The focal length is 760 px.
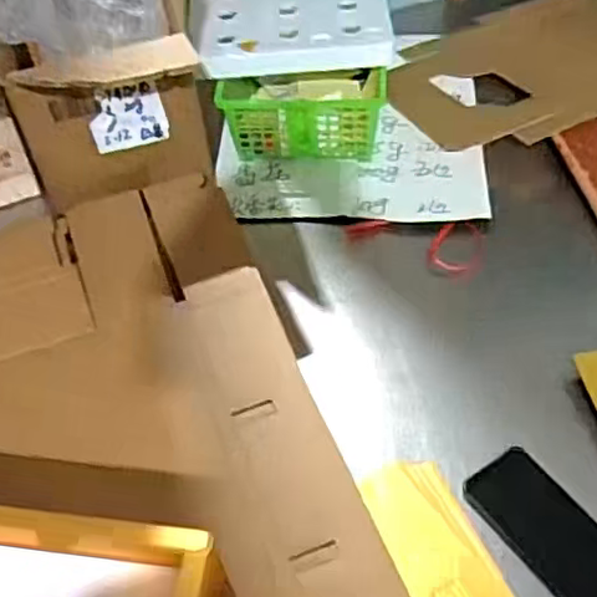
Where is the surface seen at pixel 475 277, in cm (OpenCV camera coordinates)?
(20.2, -2.3, 86.1)

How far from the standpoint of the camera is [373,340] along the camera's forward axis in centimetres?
81.5

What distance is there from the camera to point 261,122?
95.0 centimetres

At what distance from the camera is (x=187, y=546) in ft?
1.647

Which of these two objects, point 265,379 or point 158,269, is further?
point 158,269

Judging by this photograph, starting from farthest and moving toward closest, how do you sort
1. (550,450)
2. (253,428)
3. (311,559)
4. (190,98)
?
1. (190,98)
2. (550,450)
3. (253,428)
4. (311,559)

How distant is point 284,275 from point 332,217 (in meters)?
0.110

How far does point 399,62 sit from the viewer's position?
43.17 inches

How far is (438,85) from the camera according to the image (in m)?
1.065

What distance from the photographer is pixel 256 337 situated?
2.343 ft

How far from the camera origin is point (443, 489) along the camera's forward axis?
27.15 inches

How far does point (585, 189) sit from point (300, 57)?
0.379 metres

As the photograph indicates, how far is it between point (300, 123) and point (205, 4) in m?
0.209

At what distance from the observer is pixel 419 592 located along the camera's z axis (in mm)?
611

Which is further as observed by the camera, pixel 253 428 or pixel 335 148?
pixel 335 148

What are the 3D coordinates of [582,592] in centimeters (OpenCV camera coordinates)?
(24.2, 25.0, 62.4)

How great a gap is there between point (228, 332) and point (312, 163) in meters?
0.348

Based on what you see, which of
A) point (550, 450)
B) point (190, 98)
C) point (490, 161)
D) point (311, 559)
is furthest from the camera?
point (490, 161)

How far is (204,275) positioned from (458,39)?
591 millimetres

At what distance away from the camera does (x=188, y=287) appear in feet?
2.500

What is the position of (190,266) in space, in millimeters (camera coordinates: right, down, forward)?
(-111, -32, 791)

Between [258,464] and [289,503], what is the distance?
4.4 centimetres

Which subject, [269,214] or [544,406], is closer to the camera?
[544,406]
